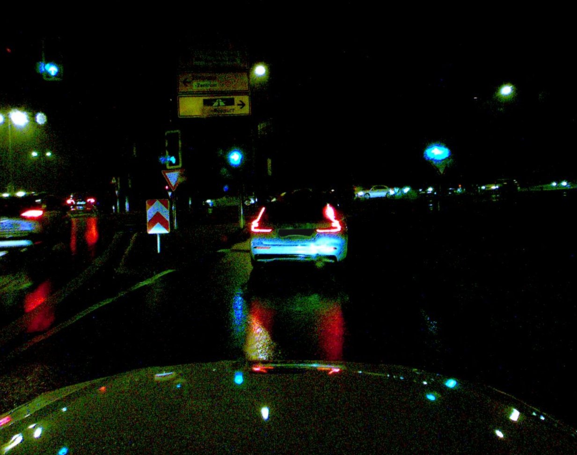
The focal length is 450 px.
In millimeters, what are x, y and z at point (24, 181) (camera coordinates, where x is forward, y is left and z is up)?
(9548, 5801, 982)

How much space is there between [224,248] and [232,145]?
2677 cm

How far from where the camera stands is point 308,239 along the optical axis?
7796 mm

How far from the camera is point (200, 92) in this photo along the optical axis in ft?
49.3

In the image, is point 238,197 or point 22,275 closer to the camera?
point 22,275

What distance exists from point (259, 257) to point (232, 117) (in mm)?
10693

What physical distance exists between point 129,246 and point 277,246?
599cm

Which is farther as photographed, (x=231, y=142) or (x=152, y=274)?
(x=231, y=142)

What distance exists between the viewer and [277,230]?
7776 mm

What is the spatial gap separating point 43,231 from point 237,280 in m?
5.04

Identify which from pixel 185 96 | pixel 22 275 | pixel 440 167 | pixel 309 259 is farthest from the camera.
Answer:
pixel 440 167

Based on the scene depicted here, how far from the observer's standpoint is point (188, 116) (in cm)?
1501

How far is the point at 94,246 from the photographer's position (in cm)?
1258

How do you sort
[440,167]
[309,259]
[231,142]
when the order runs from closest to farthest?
[309,259], [440,167], [231,142]

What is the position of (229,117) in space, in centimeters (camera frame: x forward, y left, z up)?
(1755, 238, 431)

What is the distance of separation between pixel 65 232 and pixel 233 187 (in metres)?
39.4

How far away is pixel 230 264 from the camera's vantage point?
9.25 meters

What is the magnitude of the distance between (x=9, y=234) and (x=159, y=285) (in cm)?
451

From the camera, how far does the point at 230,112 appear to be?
50.0 feet

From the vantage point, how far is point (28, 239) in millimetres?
9555

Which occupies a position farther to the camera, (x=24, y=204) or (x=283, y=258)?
(x=24, y=204)

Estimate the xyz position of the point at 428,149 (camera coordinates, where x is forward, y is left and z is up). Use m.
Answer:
(17.72, -5.37, 2.99)

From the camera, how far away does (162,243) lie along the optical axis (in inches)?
468
